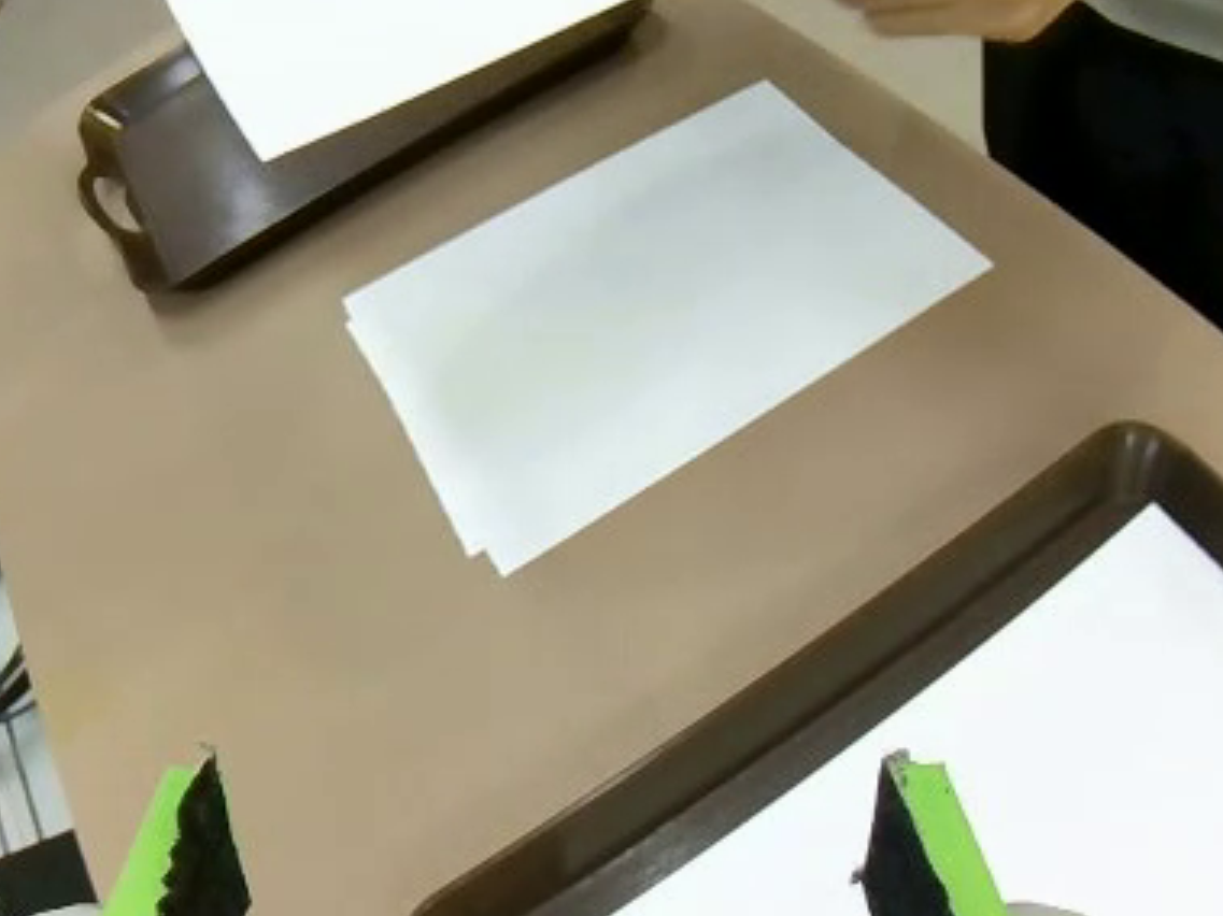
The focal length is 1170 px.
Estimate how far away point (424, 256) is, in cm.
68.3
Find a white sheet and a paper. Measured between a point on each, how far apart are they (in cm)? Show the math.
White sheet: at (601, 330), depth ≈ 61.2 cm
Paper: at (1169, 778), depth ≈ 39.6 cm
Difference in the image plane ≈ 28.6 cm
Depth difference = 61.2 − 39.6 = 21.6 cm
Distance = √(difference in the image plane² + depth difference²) = √(28.6² + 21.6²) = 35.8 cm
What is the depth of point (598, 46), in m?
0.740
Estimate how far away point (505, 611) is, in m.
0.529
